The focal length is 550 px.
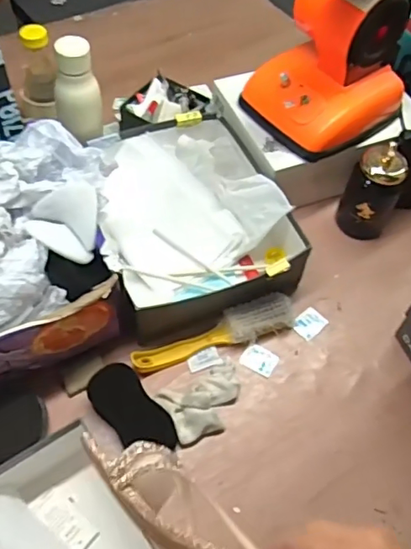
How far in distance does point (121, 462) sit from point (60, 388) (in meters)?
0.316

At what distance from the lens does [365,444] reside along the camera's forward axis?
68.6 cm

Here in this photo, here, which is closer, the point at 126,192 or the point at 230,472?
the point at 230,472

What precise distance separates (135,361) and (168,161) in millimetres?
313

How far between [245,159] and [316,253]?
18.4cm

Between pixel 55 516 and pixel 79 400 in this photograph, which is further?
pixel 79 400

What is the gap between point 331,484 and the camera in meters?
0.665

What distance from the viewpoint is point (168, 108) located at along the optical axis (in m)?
0.892

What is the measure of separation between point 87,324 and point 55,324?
0.166 ft

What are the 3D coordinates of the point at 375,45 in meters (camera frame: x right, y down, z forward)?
(0.240, -0.324, 0.759)

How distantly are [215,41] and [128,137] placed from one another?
470 millimetres

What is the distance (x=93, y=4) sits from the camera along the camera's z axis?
126.3 cm

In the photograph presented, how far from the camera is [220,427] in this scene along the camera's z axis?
685mm

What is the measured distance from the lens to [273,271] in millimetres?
706

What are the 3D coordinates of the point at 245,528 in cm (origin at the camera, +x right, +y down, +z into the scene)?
(4.5, 28.5, 63.2)

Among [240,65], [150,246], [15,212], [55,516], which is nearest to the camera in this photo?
[55,516]

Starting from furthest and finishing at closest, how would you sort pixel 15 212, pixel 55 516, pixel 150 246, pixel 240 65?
pixel 240 65
pixel 150 246
pixel 15 212
pixel 55 516

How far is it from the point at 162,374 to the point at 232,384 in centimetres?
9.2

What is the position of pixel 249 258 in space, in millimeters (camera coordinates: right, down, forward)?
(66, -24, 823)

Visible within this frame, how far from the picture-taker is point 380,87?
797 millimetres

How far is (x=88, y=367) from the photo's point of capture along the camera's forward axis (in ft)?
2.363

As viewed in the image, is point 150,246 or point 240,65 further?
point 240,65

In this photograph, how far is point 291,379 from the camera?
73.7 centimetres
